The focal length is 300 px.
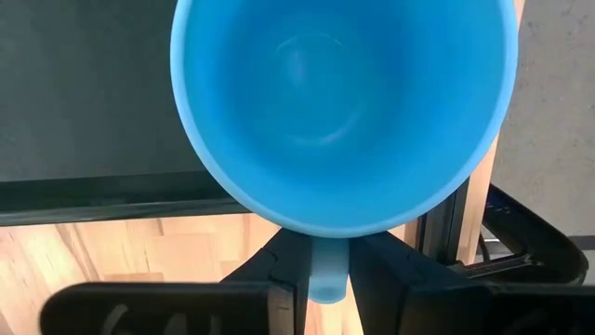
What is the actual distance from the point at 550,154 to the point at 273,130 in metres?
1.224

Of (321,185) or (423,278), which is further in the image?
(321,185)

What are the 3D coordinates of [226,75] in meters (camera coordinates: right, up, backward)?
(-0.025, 0.032, -0.104)

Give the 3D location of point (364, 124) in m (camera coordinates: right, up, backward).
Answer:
(0.029, 0.020, -0.130)

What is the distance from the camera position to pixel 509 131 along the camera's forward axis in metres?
0.968

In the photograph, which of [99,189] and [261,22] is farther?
[99,189]

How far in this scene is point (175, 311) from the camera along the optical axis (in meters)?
0.036

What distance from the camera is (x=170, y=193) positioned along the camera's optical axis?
177 millimetres

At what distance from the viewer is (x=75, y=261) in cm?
21.2

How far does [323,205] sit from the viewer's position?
3.51 inches

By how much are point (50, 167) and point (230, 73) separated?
151 millimetres

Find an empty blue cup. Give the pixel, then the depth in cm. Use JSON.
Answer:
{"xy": [343, 102], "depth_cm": 13.7}

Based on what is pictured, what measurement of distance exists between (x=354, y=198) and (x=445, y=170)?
2.6 centimetres

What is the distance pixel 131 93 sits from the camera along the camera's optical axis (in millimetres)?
168

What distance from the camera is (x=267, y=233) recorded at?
0.681ft

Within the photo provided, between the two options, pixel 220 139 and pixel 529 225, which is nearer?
pixel 220 139

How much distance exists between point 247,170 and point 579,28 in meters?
1.188

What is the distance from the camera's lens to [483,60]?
0.077 meters
